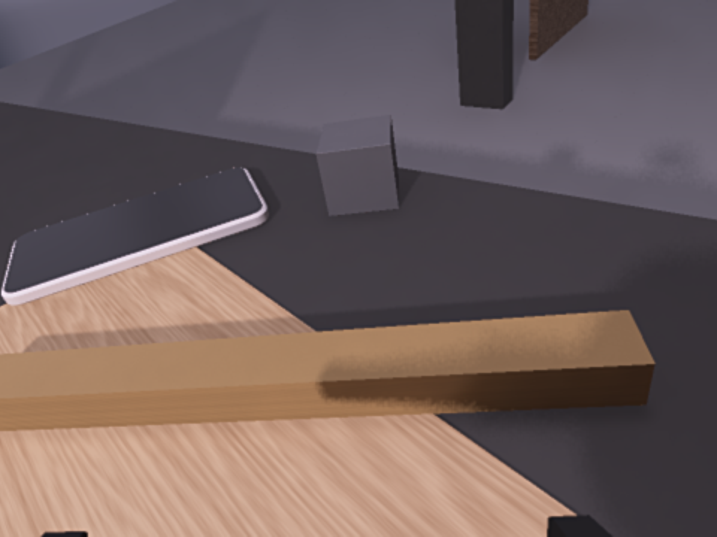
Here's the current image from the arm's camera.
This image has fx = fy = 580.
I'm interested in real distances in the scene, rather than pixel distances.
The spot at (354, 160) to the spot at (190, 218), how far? Roughly 0.102 m
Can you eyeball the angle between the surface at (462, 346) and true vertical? Roughly 90 degrees
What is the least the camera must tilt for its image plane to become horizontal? Roughly 54 degrees
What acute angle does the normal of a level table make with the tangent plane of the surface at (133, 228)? Roughly 90 degrees
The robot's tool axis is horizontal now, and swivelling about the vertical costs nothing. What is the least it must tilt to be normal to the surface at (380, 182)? Roughly 0 degrees
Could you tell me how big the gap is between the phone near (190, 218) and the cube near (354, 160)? Roughly 0.035 m
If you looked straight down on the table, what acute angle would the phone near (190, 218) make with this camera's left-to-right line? Roughly 21 degrees
